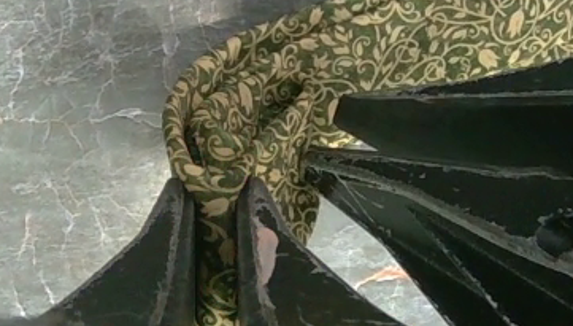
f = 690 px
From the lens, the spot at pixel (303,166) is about 175 mm away.
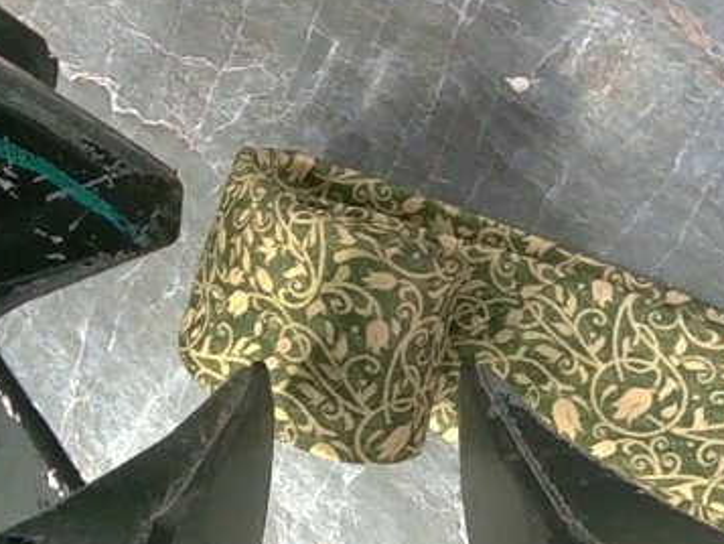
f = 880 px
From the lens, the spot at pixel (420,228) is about 191 mm away.
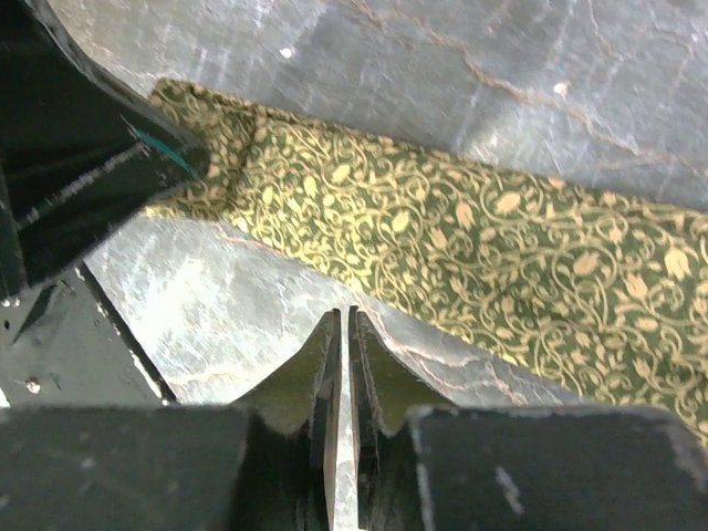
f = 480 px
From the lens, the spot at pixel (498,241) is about 148 mm away.
